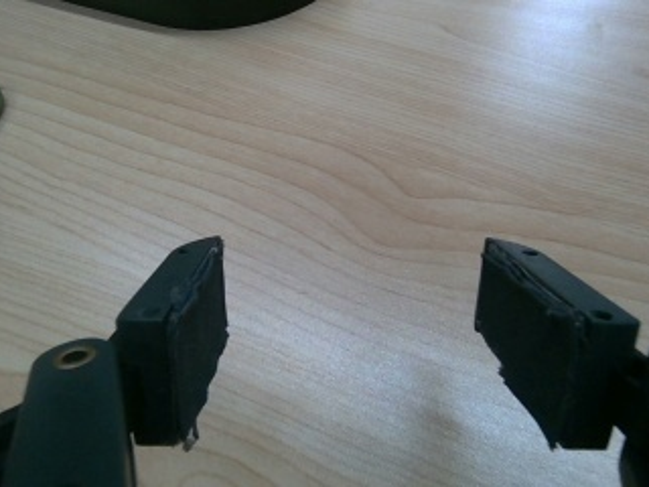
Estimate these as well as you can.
From this vantage point, how far off is point 65,147? Use inches. Leave out the unit.
Answer:
7.6
What's the camera's distance to point 591,226? Use inches. Leave out the unit.
Answer:
6.3
Which one is deeper in the image, point 512,354 or point 477,112?
Answer:
point 477,112
Using depth, how far is point 65,147 from point 477,112? Use inches. Leave out the unit.
Answer:
7.2
Give the depth of point 161,429 relative to the camera. Use inches. Leave out the unit.
Answer:
2.7
What is the depth value of point 234,317? Use inches. Leave out the unit.
Answer:
5.8
